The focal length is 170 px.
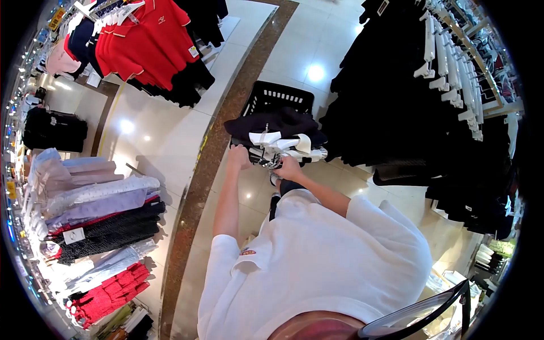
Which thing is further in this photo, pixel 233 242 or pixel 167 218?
pixel 167 218

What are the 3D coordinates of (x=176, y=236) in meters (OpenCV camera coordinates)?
(-0.857, 0.758, 1.445)

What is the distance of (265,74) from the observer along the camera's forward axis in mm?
1433

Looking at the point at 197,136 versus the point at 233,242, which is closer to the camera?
the point at 233,242

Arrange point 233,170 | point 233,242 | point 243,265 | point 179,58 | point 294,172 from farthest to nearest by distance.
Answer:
point 179,58 → point 294,172 → point 233,170 → point 233,242 → point 243,265

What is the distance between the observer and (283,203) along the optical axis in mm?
604

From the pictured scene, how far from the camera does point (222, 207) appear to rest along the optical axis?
1.414 feet

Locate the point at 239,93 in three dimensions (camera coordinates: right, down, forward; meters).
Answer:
(-0.206, -0.576, 1.432)

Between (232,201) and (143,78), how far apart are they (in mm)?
977

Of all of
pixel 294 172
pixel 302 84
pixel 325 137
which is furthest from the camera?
pixel 302 84

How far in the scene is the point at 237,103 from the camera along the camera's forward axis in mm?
1424

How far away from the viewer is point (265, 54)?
1.435 metres

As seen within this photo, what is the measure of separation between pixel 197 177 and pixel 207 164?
160 mm

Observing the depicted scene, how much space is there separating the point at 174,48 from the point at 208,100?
0.691m

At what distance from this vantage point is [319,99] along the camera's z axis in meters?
1.388

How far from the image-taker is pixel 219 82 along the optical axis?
4.740 feet

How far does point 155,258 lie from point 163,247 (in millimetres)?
231

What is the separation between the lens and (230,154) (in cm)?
57.6

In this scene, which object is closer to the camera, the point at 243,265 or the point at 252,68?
the point at 243,265

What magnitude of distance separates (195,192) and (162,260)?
37.31 inches

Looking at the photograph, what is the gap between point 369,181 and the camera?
135.0cm

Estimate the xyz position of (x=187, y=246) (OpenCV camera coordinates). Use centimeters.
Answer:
(-72.6, 82.7, 139.9)

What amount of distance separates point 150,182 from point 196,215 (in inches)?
20.33
